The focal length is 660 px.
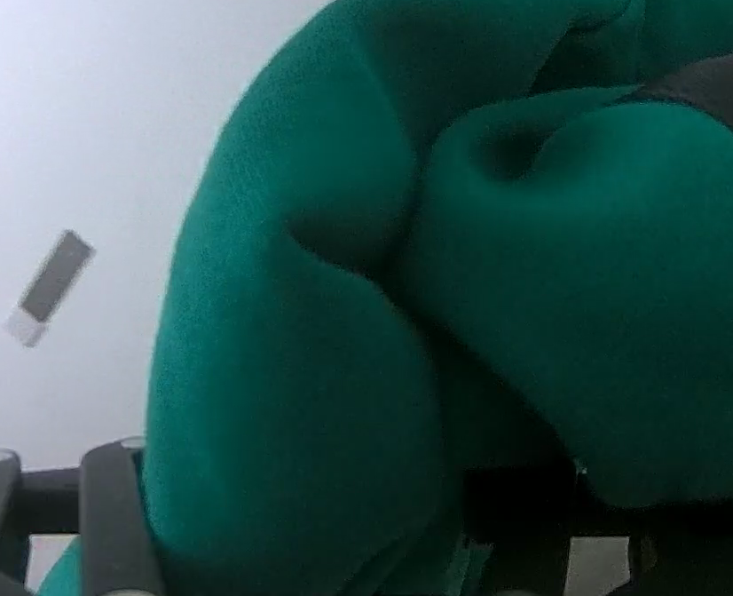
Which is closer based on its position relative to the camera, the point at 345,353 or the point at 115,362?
the point at 345,353

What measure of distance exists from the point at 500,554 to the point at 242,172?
1.97 inches

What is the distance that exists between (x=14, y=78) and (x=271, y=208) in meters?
1.800

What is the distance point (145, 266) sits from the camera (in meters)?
1.640

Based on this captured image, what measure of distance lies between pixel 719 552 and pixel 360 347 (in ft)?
0.155

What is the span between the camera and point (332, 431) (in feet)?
0.220

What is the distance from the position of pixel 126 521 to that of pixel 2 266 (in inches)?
74.06

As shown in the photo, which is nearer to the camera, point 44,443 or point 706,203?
point 706,203

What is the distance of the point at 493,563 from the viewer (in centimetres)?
6.9

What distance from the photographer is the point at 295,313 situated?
6.2 cm

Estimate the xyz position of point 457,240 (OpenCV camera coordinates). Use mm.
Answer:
(9, -6, 67)

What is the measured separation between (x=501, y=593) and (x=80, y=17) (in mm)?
1726

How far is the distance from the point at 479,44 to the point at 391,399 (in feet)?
0.133

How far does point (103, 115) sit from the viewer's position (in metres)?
1.524

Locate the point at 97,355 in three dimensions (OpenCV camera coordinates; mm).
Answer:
(-747, 164, 1733)

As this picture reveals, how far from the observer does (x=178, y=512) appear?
70mm

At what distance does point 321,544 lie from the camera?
0.070 metres

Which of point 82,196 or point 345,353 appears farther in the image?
point 82,196

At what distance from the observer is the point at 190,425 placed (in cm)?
6.7

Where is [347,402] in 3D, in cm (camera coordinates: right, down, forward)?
(-0.2, 1.1, 6.7)

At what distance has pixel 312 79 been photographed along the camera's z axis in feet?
0.207
